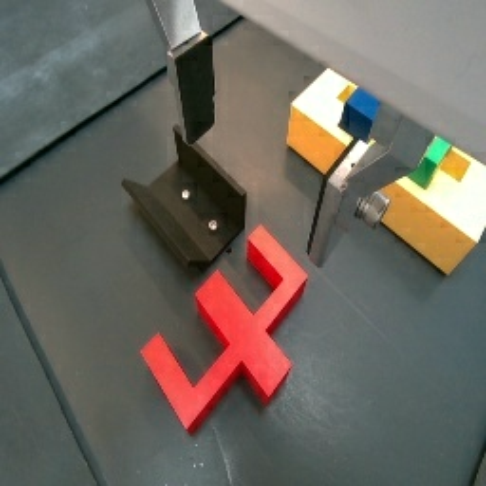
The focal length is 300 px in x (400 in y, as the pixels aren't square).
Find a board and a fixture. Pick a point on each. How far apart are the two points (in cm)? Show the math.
Board: pixel (323, 124), depth ~ 35.7 cm
Fixture: pixel (190, 205), depth ~ 36.5 cm
Offset in the image plane ~ 17.7 cm
Depth offset = 36.5 - 35.7 = 0.8 cm
Distance = sqrt(offset in the image plane**2 + depth offset**2) = sqrt(17.7**2 + 0.8**2) = 17.7 cm
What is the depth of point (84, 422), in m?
0.269
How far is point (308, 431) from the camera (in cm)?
26.5
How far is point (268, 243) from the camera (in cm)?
31.4
